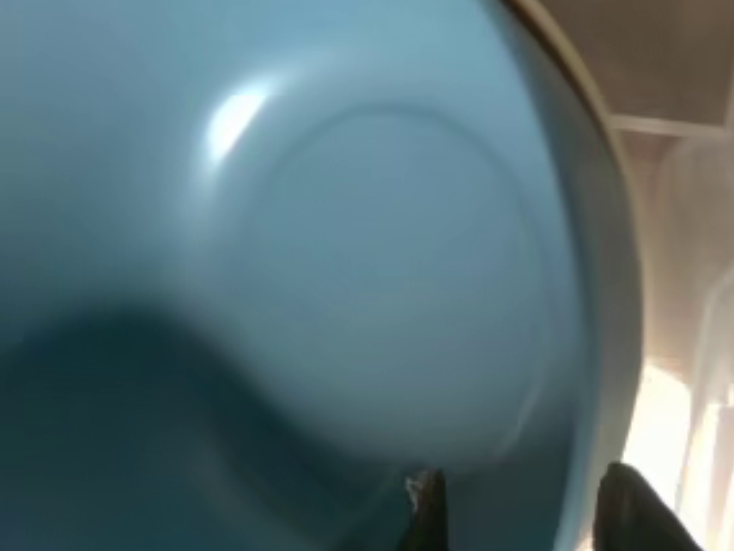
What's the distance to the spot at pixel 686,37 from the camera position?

~7.9in.

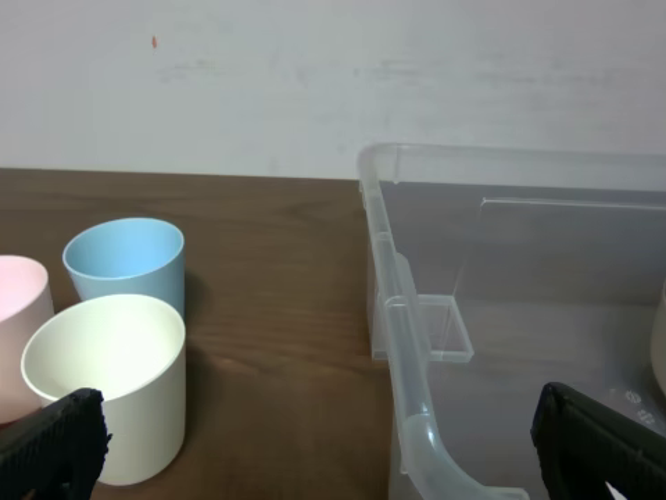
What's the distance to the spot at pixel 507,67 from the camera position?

~20.6in.

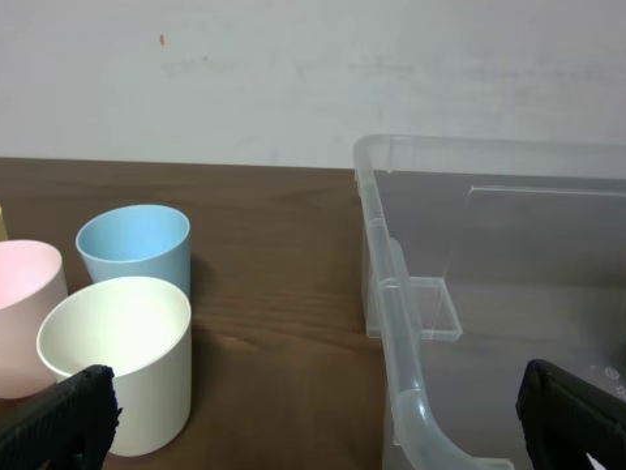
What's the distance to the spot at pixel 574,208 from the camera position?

~13.8in.

